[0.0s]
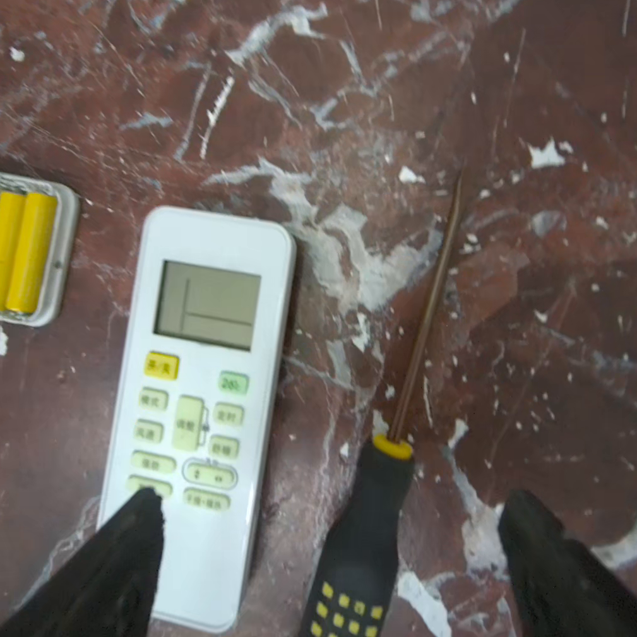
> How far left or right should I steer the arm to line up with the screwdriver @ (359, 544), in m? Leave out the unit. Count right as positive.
0.012
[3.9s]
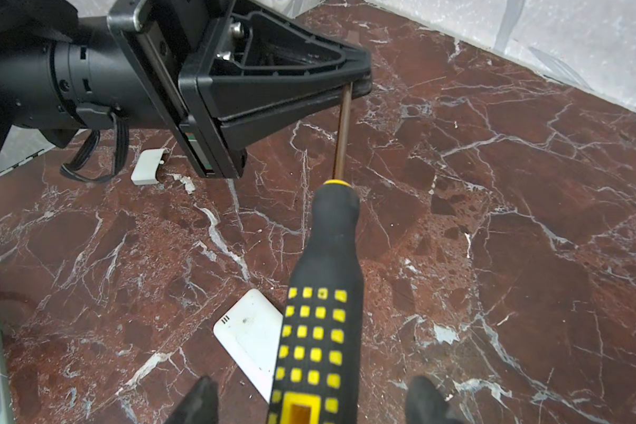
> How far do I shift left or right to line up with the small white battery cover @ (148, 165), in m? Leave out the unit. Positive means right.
-0.209
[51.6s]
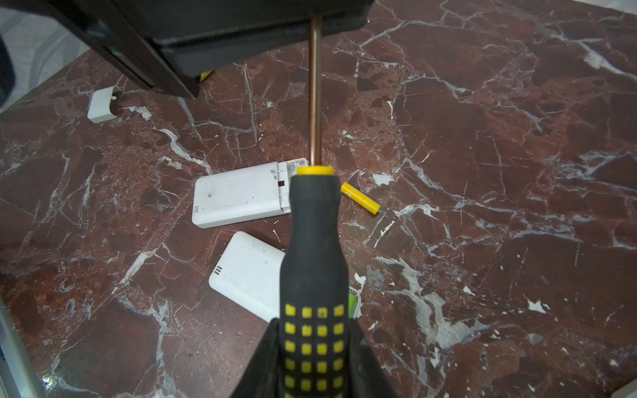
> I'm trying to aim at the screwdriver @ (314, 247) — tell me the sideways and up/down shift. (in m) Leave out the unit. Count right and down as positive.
(0.002, -0.044)
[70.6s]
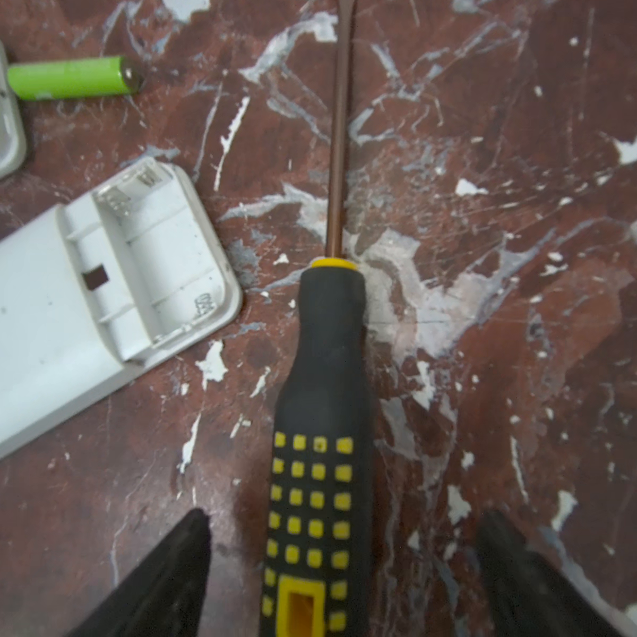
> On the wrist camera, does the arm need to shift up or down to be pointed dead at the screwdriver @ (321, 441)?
up
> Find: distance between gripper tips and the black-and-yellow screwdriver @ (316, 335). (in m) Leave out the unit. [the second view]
0.019
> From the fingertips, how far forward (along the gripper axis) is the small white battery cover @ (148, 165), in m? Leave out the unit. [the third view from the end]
0.384
